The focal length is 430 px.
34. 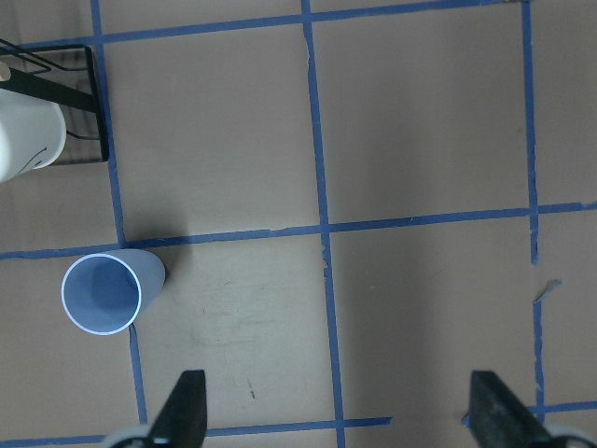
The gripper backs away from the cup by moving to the right.
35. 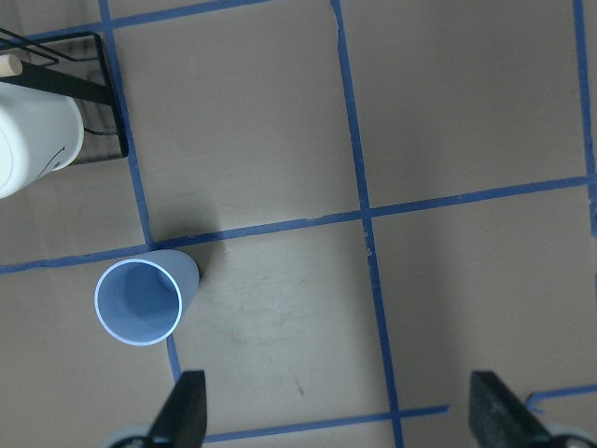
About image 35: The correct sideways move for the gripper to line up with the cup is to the left.
